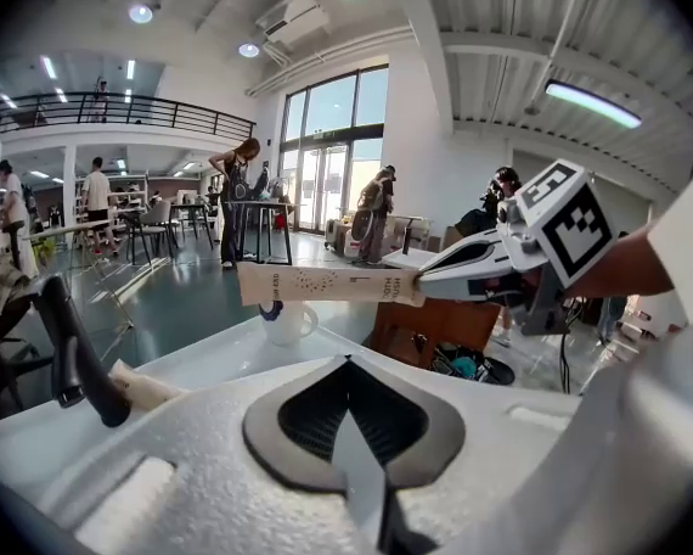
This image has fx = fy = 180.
> The cup closer than the spot at x=358, y=183?
yes
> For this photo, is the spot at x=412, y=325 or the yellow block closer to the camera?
not in the image
